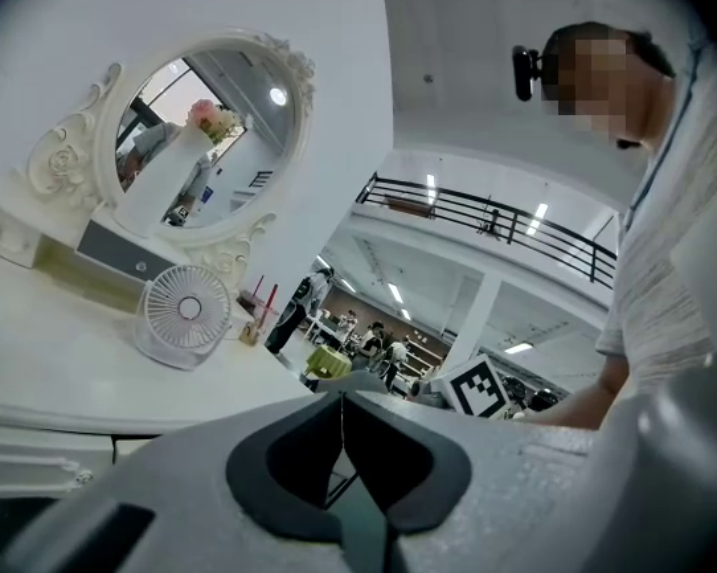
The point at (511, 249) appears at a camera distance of 2395 millimeters.
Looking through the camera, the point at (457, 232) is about 2781 millimeters away.
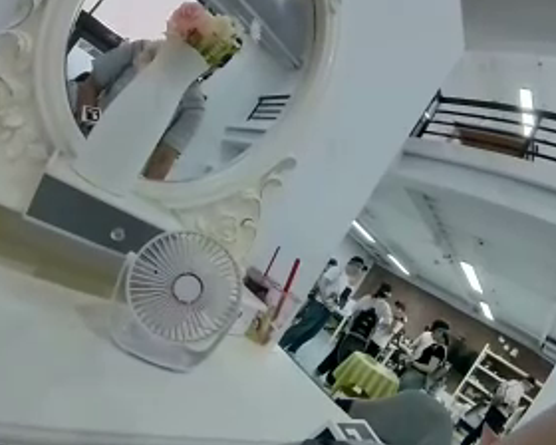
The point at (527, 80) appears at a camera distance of 3185 millimeters.
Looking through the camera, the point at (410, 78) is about 903 millimeters away.
